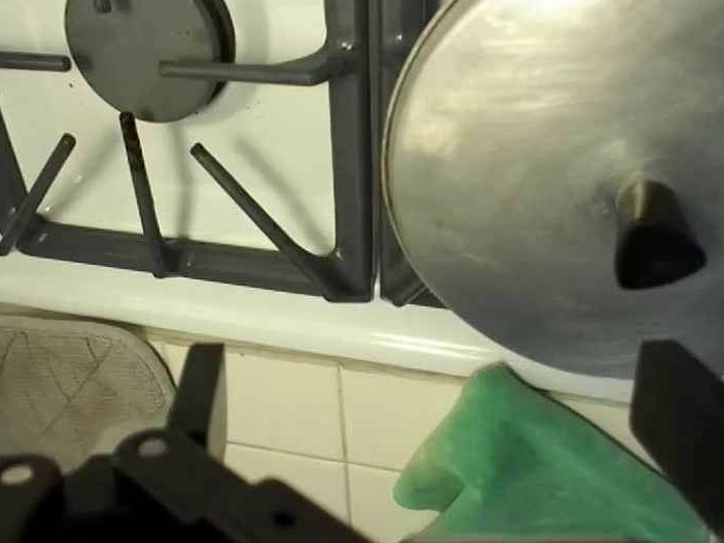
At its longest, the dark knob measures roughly 0.029 m.
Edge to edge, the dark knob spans 0.020 m.
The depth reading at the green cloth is 0.410 m.
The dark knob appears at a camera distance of 0.201 m.
